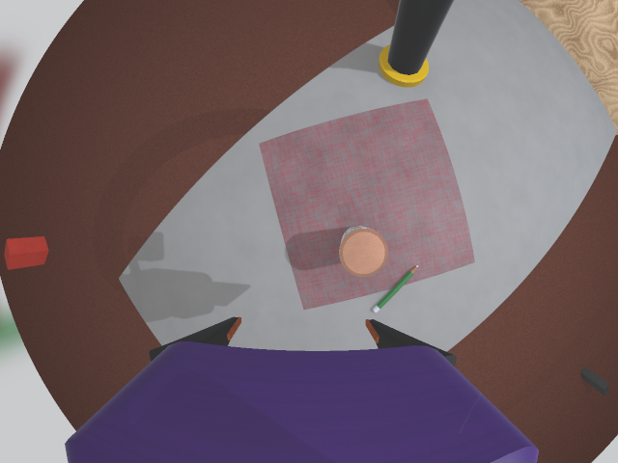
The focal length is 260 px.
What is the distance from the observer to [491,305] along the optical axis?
0.364 meters

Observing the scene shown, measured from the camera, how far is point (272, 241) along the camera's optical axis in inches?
16.38

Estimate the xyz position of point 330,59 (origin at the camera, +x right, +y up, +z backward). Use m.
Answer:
(0.103, 0.819, -1.019)

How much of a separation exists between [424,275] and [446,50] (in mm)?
427

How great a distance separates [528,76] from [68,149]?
263.0cm

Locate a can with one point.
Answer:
(362, 251)

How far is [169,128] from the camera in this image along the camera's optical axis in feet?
3.792

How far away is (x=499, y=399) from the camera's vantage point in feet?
3.107

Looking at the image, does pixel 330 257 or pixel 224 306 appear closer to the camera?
pixel 330 257

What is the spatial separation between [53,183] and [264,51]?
2.048 m

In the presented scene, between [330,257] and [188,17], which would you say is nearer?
[330,257]

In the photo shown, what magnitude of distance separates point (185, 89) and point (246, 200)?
1169 millimetres

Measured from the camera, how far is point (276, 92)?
1064 millimetres

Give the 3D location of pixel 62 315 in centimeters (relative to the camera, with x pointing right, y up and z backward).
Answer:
(-220.1, -75.4, -142.3)

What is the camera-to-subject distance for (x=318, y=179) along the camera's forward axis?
0.401 metres

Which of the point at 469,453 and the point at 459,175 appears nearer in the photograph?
the point at 469,453

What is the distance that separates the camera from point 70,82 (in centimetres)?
133.9

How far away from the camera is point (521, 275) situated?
0.352m

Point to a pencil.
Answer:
[394,289]
